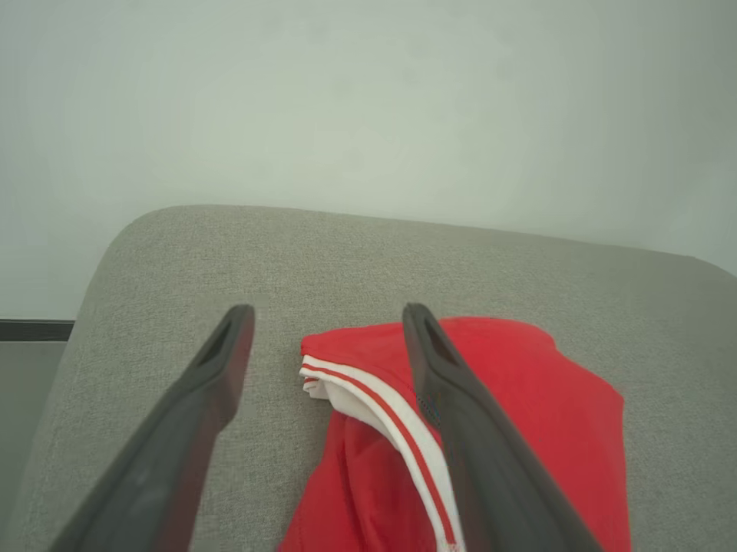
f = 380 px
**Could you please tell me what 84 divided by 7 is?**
84 divided by 7 is 12.

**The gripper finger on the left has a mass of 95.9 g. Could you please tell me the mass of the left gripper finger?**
It is 95.9 g.

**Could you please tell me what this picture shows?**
It shows a crumpled red cloth with white trim lying on a grey fabric-covered surface, with two dark gripper fingers in front of it.

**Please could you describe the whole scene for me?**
A rumpled red piece of fabric with a white and red striped edge rests on a grey upholstered surface with a rounded corner. Two dark, blurry gripper fingers extend up from the bottom of the view. Behind the upholstery is a plain, pale wall.

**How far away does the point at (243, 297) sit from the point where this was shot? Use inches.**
11.2

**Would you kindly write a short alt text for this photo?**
Two gripper fingers reach towards a red cloth on grey upholstery.

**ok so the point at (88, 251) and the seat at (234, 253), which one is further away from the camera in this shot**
point at (88, 251)

